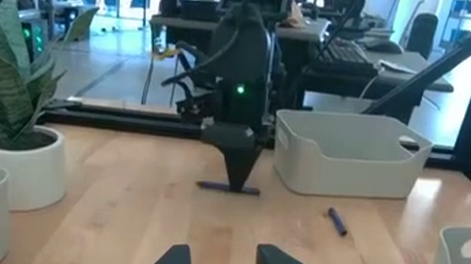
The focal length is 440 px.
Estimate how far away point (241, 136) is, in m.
0.497
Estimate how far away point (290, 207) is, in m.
0.562
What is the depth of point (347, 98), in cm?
113.2
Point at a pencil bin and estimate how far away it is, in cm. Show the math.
Position in the image: (342, 168)
Edges: (276, 151), (425, 159)
Size in the image = sqrt((425 - 276)^2 + (159 - 151)^2) = 149 px
Real size: about 19.2 cm
Distance from the camera = focal length * real size / size in the image = 440 * 19.2 / 149 = 56.7 cm
